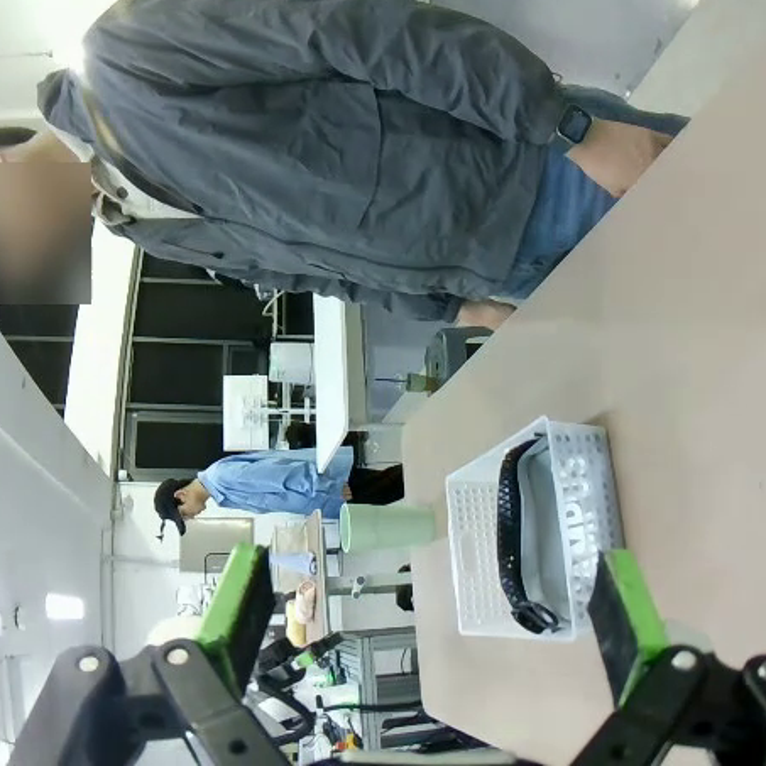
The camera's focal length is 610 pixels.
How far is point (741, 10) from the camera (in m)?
1.203
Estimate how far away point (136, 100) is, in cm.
56.9
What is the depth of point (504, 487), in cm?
57.3
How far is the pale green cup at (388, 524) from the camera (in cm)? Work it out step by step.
Physical span ≈ 7.5 cm
Edges: (388, 506), (388, 548)
Span in pixels = 548 − 506 = 42 px
Distance from the camera = focal length × physical span ÷ span in pixels = 610 × 7.5 ÷ 42 = 108.9 cm
